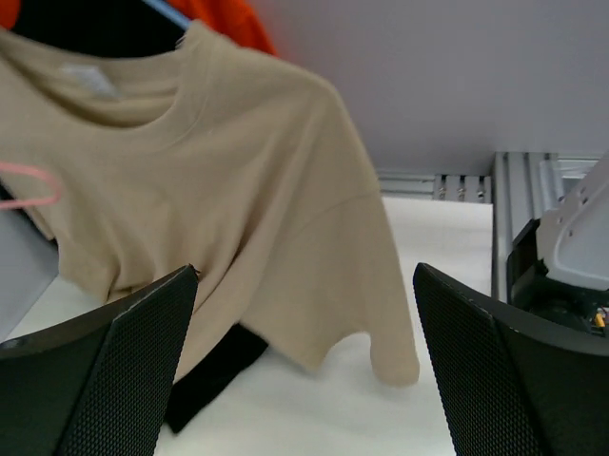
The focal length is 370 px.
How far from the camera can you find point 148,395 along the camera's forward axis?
0.108 m

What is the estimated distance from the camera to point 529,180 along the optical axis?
568 mm

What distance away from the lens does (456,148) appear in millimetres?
634

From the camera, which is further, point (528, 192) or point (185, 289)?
point (528, 192)

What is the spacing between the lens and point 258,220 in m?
0.310

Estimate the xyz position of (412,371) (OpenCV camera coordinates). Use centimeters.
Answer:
(10.1, 13.6, 35.6)

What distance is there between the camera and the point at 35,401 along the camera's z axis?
6.4 cm

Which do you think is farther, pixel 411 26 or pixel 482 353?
pixel 411 26

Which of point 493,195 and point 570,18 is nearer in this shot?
point 570,18

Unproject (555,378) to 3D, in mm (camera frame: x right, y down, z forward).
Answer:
(45, 27, 67)

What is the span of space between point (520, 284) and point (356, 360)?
0.209 metres

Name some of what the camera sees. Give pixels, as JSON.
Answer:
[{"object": "shirt", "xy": [239, 190]}]

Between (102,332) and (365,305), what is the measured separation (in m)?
0.270

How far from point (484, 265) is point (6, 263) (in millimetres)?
741

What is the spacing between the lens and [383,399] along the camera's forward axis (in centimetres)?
41.6

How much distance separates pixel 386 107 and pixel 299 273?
382 millimetres

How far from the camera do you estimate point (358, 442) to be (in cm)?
39.3

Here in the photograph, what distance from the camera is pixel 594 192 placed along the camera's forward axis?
0.825 ft
